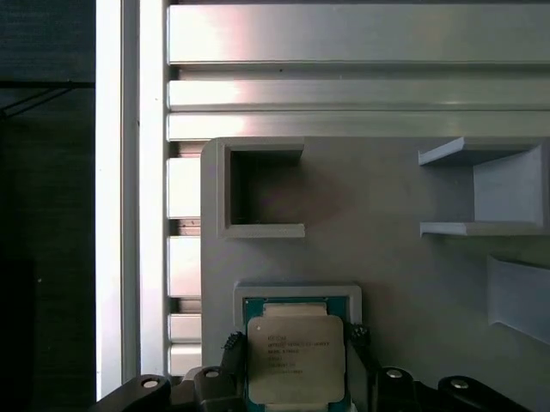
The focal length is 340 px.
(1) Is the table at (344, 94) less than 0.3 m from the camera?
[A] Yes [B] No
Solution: A
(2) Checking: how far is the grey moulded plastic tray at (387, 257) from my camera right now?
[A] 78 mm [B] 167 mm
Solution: B
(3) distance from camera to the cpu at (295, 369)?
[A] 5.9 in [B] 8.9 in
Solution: A
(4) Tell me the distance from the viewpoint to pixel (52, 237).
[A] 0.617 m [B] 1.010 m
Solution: B
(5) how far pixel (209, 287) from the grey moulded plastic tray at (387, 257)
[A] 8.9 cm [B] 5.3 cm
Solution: A
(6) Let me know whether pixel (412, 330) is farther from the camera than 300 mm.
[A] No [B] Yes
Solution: A
